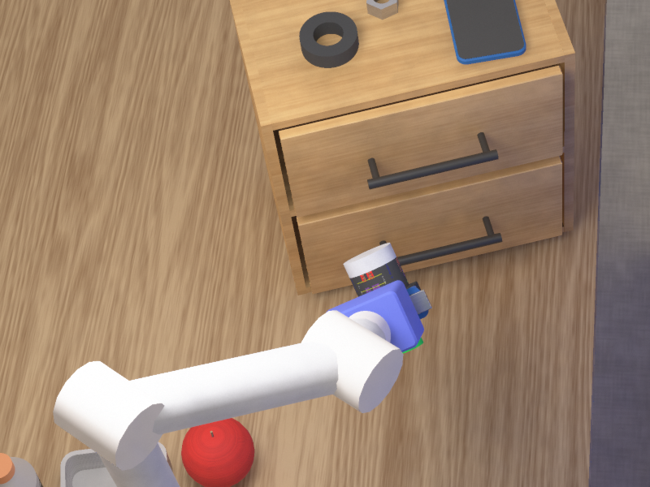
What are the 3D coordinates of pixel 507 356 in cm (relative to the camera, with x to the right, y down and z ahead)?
(20.6, 12.8, 209.3)

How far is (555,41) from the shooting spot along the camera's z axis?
1922mm

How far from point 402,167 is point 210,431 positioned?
351mm

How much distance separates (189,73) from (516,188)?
518 mm

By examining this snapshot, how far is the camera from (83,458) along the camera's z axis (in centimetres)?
204.4

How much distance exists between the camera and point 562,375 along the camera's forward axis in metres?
2.073

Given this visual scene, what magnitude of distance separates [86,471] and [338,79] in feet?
1.729

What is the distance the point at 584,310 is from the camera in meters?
2.116

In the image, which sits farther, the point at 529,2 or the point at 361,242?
the point at 361,242

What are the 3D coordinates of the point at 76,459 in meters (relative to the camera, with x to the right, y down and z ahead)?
(-0.273, 0.238, 2.044)

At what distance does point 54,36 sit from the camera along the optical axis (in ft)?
7.978

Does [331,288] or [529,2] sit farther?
[331,288]

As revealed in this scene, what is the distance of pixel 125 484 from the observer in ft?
5.122

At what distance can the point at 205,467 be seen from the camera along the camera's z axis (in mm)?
1987

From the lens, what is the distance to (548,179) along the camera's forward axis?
2.064 metres

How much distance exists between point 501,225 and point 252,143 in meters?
0.359

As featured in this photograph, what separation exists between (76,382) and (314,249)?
2.069ft

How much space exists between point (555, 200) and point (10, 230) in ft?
2.180

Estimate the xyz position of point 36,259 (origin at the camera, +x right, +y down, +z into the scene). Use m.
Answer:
(-0.348, 0.019, 2.236)

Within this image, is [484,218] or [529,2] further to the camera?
[484,218]

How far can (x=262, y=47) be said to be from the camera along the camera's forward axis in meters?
1.959
